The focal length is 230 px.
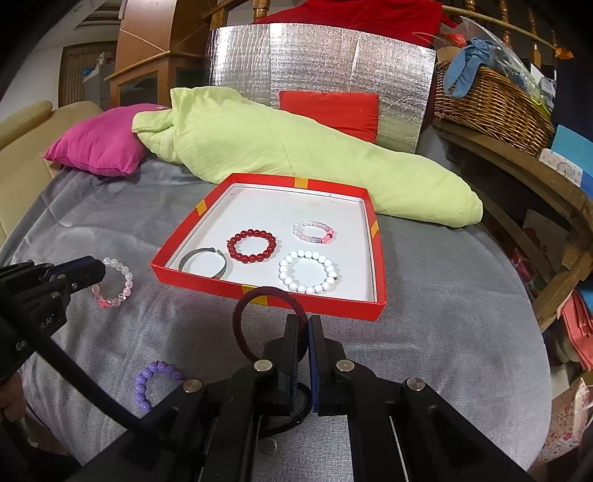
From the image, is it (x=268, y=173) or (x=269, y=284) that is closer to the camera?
(x=269, y=284)

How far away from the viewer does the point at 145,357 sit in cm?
16.8

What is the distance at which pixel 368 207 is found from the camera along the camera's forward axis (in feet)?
1.197

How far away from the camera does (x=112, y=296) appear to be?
0.687ft

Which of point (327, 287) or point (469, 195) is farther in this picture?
point (469, 195)

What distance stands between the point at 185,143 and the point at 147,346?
0.404 meters

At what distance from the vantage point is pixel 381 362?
7.57 inches

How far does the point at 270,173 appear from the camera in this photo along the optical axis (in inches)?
16.54

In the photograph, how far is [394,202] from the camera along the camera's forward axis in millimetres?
393

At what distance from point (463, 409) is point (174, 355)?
0.950 ft

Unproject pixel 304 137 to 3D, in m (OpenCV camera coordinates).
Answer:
(0.007, -0.241, 0.398)

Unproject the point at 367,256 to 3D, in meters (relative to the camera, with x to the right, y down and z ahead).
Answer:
(0.091, -0.007, 0.297)

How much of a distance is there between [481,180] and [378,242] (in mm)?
956

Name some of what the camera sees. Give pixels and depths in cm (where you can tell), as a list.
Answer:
- purple bead bracelet [154, 384]
- dark red hair ring [252, 319]
- box [334, 306]: 21.8 cm
- clear-and-pink bead bracelet [116, 284]
- bedspread [445, 334]: 22.0 cm

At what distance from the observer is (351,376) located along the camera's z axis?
70mm

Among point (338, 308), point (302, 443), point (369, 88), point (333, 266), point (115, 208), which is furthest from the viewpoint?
point (369, 88)

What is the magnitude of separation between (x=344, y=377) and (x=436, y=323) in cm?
22.2

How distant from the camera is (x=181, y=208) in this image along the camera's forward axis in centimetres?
37.0
